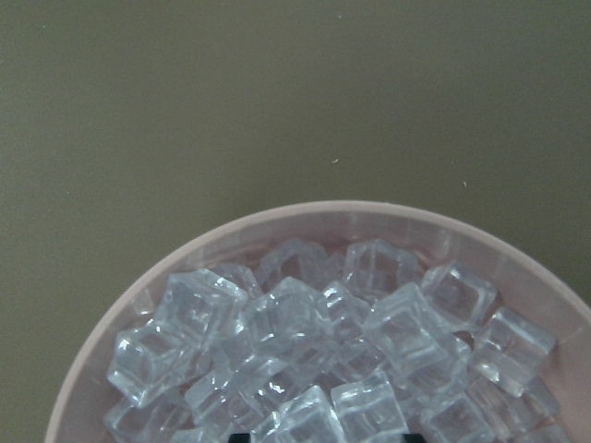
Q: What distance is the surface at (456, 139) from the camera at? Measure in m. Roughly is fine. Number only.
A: 0.23
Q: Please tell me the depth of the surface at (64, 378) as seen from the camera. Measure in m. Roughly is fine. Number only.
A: 0.24
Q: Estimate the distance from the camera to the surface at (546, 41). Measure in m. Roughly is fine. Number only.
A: 0.23
